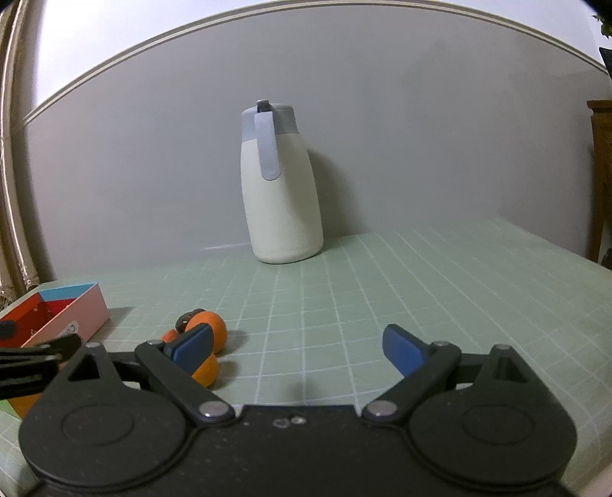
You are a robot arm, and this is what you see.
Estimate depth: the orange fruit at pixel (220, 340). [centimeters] The orange fruit at pixel (220, 340) sits about 25.3cm away.
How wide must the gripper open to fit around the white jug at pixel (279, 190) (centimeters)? I'd estimate 12.0cm.
